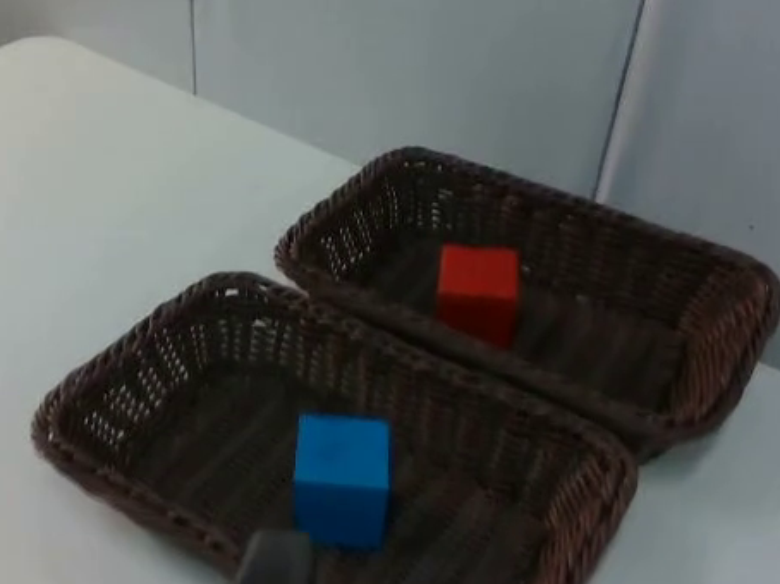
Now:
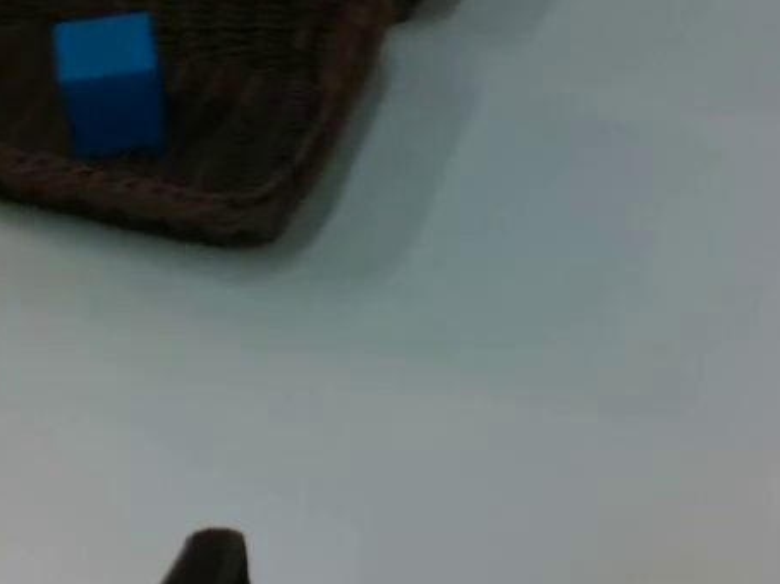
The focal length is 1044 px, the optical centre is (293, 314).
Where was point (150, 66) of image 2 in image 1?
[384, 485]
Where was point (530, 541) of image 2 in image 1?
out of view
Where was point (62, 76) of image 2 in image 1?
[299, 475]
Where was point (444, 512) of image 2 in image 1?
out of view
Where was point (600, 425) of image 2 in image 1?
out of view
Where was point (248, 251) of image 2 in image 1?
out of view
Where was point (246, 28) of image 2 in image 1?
[480, 446]
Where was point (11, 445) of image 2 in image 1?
out of view
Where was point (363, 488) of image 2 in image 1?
out of view
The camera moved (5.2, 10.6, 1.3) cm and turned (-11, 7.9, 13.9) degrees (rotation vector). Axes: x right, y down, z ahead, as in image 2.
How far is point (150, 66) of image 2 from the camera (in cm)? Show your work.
Match in image 1: (384, 485)
Lens distortion: small
With the camera's turn undone = (384, 485) rotated by (11, -7.9, -13.9) degrees = (254, 275)
Disparity in y = 275 − 66 = 209 px
Pixels from centre = 275 − 314 = -39 px
Depth = (focal length × move down − pixels from centre × move ahead) / disparity = (1044 × 10.6 − (-39) × 1.3) / 209 = (11066.4 − (-50.7)) / 209 = 11117.1 / 209 = 53.2 cm
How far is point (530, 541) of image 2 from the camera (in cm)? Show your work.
Match in image 1: out of view, so can't triangulate
Depth by eye ≈ 42.0 cm
